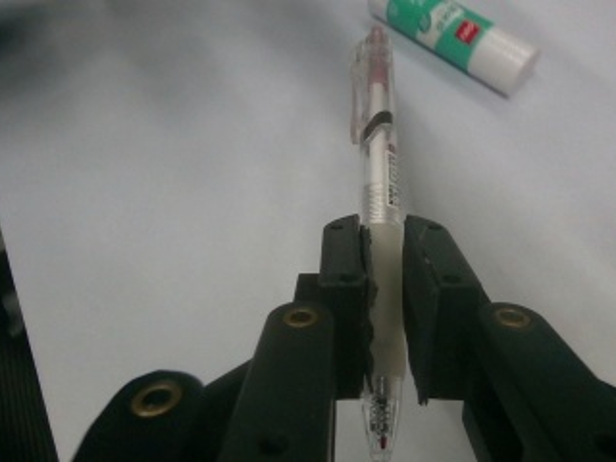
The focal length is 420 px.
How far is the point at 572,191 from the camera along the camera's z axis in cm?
18.5

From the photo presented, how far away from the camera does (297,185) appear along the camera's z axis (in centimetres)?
20.4

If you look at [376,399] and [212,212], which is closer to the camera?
[376,399]

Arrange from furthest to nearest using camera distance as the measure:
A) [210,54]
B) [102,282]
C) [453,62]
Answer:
[210,54]
[453,62]
[102,282]

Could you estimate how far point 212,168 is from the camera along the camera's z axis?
0.215m

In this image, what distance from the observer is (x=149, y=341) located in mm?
182

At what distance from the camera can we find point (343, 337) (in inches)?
3.08

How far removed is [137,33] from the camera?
0.263 m

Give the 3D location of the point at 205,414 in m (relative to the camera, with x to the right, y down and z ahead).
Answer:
(-0.014, 0.026, 0.060)

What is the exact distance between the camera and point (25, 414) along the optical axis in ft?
0.674

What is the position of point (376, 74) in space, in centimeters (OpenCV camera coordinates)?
(2.2, -5.1, 13.4)

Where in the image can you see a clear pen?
(376, 162)

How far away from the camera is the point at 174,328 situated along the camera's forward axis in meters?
0.183

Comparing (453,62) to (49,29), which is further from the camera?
(49,29)

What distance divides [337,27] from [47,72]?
6.84 inches

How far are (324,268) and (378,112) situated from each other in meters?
0.058

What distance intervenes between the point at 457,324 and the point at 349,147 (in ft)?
0.494

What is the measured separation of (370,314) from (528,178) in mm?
147
